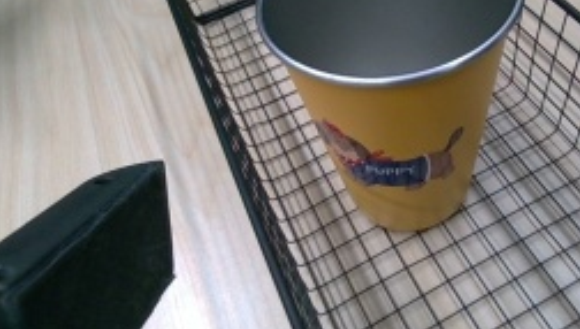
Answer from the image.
Which would the camera see as farther away: the surface at <162, 129> or the surface at <235, 235>? the surface at <162, 129>
Find the depth of the surface at <159, 31>. (in mm) about 361 mm
depth from camera for the surface at <498, 109>
(in mm) about 257 mm
Which is farther away in this picture, the surface at <217, 176> or the surface at <65, 79>? the surface at <65, 79>
Where along the depth axis is the surface at <565, 152>, counting from the camera? (in mm) about 232 mm
How far is the surface at <498, 109> from the surface at <217, 176>? (in mm) about 156 mm
